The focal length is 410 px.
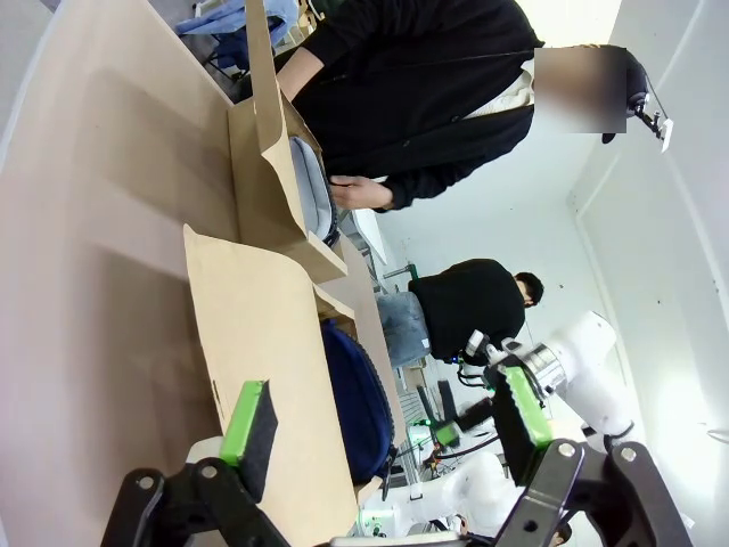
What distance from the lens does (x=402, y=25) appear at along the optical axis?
691mm

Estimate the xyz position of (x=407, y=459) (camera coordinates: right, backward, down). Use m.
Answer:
(0.234, -2.085, 0.973)

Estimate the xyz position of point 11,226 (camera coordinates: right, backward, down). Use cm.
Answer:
(-20.8, -17.9, -3.1)

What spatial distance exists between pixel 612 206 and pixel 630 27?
1.67 meters

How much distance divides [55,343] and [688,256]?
3.51m

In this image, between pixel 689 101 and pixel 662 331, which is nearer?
pixel 689 101

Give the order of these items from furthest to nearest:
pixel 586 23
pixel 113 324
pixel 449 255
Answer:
pixel 449 255, pixel 586 23, pixel 113 324

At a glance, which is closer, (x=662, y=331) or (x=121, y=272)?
(x=121, y=272)

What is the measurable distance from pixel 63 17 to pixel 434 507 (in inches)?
45.66

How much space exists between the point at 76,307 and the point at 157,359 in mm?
84

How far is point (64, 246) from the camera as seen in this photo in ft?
0.73

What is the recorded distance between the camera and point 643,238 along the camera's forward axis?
9.844ft

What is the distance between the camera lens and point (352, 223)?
161.8 cm

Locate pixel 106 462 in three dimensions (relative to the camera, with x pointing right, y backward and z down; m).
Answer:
(-0.161, -0.206, 0.114)

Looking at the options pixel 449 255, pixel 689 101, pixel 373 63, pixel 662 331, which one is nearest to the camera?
pixel 373 63

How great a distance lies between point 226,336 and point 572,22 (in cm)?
334.8

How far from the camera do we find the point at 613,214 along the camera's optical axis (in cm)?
335.0

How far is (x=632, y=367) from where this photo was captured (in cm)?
340.4

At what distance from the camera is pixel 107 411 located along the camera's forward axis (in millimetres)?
223

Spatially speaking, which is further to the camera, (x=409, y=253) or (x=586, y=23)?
(x=409, y=253)

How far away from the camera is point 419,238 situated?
4.07m

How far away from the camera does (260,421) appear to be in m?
0.12

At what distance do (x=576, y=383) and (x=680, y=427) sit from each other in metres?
3.42
